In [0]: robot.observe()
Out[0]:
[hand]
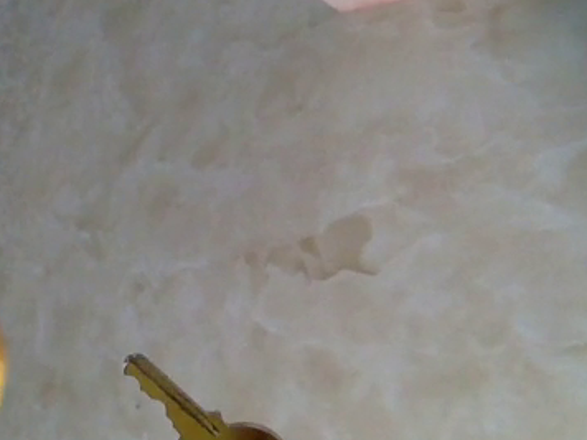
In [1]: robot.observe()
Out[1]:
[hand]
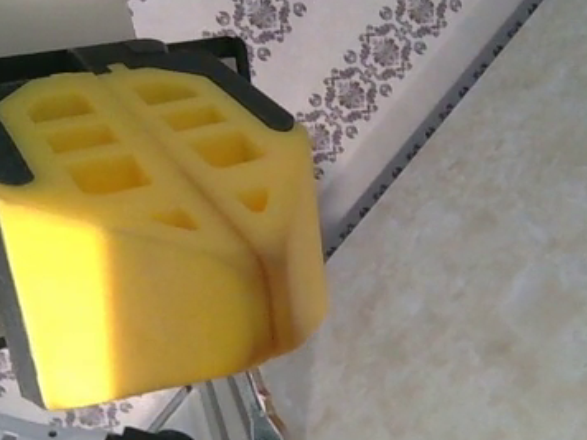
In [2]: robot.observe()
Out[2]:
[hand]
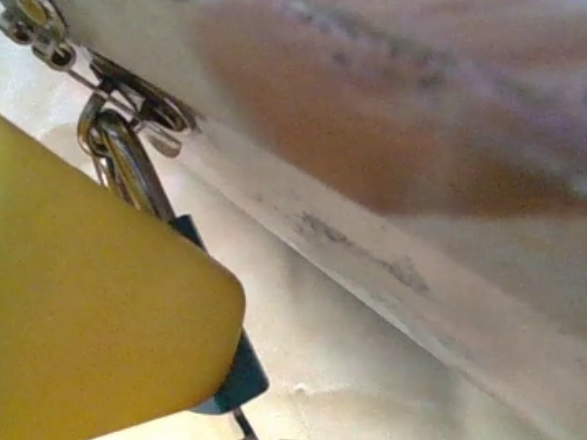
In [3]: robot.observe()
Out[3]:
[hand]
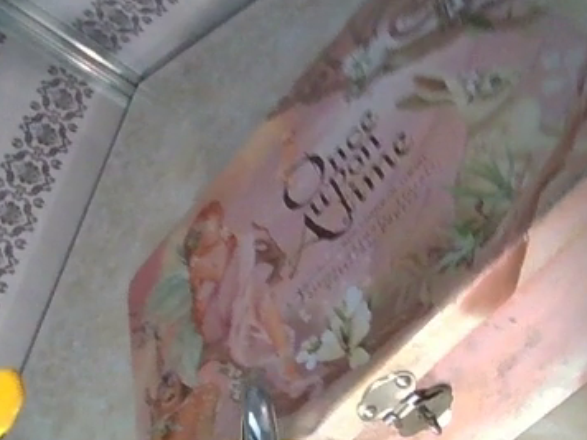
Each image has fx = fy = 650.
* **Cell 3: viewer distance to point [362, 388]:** 0.21 m.
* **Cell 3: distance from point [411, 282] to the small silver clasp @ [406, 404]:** 0.04 m.
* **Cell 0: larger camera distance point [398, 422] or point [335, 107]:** Point [335, 107].
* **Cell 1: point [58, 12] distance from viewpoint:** 0.13 m.
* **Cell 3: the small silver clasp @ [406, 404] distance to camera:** 0.21 m.
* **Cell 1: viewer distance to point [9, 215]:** 0.08 m.
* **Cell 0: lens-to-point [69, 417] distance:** 0.40 m.
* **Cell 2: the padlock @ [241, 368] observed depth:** 0.08 m.
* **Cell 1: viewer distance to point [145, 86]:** 0.12 m.
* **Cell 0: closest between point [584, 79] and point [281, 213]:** Point [584, 79].
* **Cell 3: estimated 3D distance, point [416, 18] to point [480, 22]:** 0.04 m.
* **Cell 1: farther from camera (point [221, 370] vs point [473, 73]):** Point [473, 73].
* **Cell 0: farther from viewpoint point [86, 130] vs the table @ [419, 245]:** Point [86, 130].
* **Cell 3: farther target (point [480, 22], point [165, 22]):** Point [165, 22].
